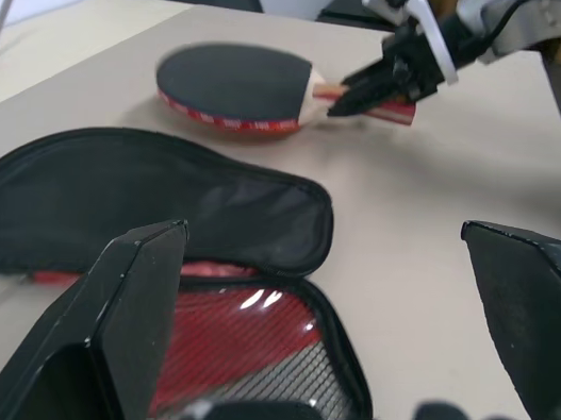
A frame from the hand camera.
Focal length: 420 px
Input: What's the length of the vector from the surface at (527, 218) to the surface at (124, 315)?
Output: 335 mm
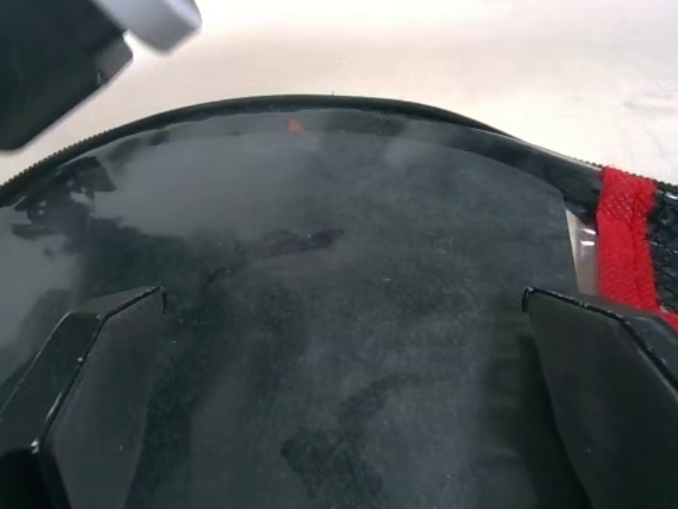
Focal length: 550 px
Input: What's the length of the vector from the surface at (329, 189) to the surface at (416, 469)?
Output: 70 mm
